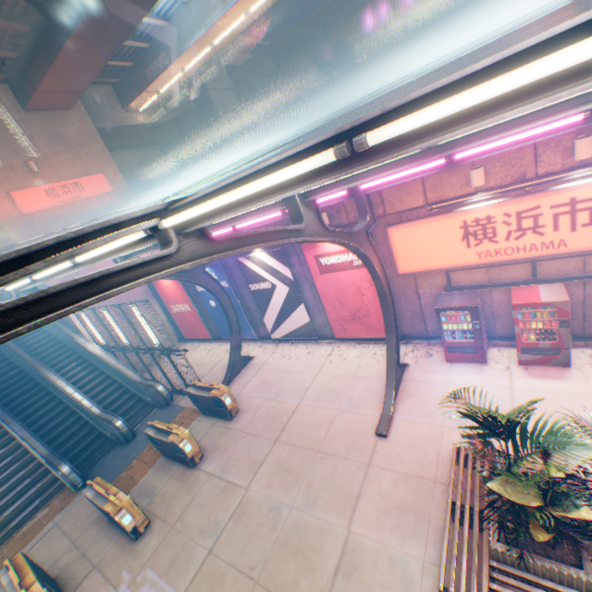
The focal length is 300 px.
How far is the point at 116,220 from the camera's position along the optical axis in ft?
9.32

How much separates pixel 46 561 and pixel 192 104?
25.9 meters

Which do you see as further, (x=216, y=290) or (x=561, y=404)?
(x=216, y=290)

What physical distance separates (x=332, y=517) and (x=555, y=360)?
22.8 feet

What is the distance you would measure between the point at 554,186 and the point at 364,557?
904 centimetres

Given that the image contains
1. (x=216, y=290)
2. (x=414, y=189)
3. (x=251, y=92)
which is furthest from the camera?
(x=251, y=92)

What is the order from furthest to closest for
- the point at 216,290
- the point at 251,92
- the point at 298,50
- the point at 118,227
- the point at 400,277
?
the point at 251,92 → the point at 298,50 → the point at 216,290 → the point at 400,277 → the point at 118,227

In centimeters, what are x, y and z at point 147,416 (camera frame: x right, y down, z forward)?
(-647, 526, 1290)

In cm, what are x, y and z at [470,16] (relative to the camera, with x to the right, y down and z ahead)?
(1191, -1911, 2022)

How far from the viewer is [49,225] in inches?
565

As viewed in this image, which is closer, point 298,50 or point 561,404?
point 561,404

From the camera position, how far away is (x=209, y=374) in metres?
14.3

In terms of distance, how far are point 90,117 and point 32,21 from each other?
17.8 ft

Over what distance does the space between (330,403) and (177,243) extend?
7932 millimetres

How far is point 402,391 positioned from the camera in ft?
29.6

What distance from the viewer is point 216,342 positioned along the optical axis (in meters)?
17.2

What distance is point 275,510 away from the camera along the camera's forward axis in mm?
7211

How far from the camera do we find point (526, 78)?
138 centimetres

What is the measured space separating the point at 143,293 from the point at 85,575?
43.0 ft

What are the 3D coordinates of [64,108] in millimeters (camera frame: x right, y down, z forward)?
(-11767, -9512, 15031)

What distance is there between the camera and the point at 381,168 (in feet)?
15.7

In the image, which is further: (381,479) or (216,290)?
(216,290)

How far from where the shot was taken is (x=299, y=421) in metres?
9.48
